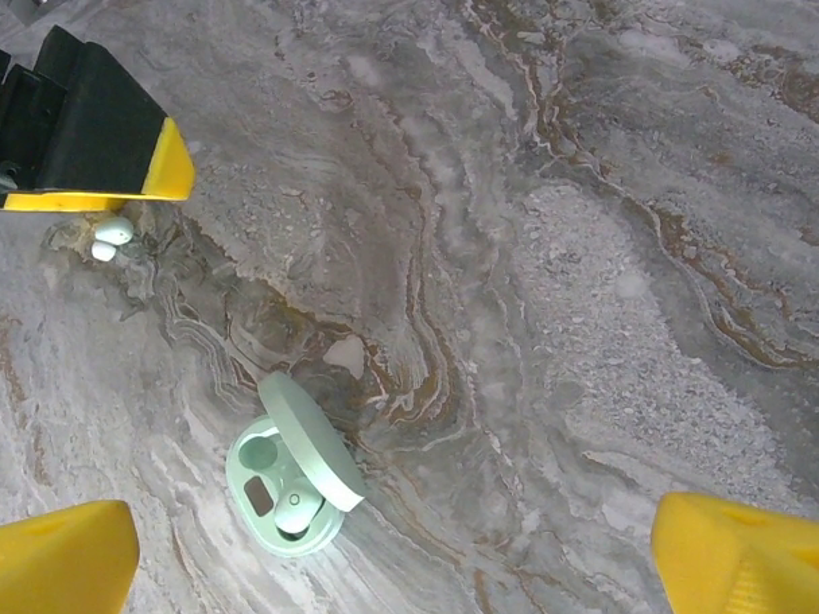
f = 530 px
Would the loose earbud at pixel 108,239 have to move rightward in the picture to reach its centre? yes
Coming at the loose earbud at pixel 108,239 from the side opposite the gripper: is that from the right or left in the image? left
